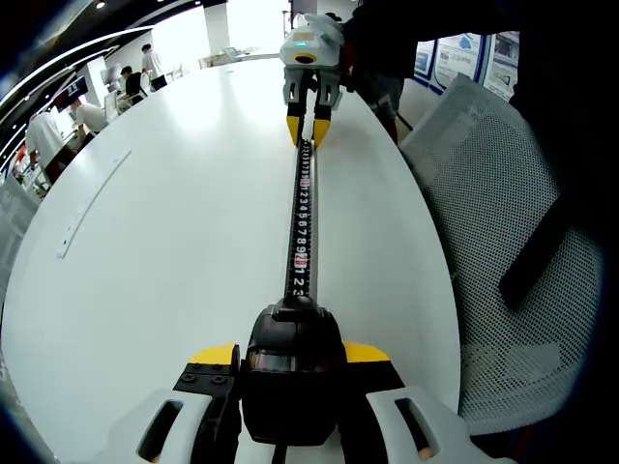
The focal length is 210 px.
Input: The case near (294,383) nearer to the lens than the spot at pixel (148,241)? True or false?
Output: True.
Input: Estimate depth: the spot at pixel (337,272). Report lengths in millimeters. Tell me briefly.
Output: Somewhere near 185 mm.
Input: How far into the scene is the spot at pixel (391,344), counting from the camera? Report lengths in millimeters. Tell me briefly.
Output: 148 mm.
Input: Tell me whether the spot at pixel (416,175) is closer to the camera than the spot at pixel (253,305). True or false?
Output: False.
Input: How far is the case near (294,383) to the spot at pixel (129,253)? Report lengths in millimeters. Tell me briefly.
Output: 246 mm
Input: which is nearer, the spot at pixel (129,253) or the spot at pixel (202,81)
Tell me briefly.
Output: The spot at pixel (129,253), it seems.
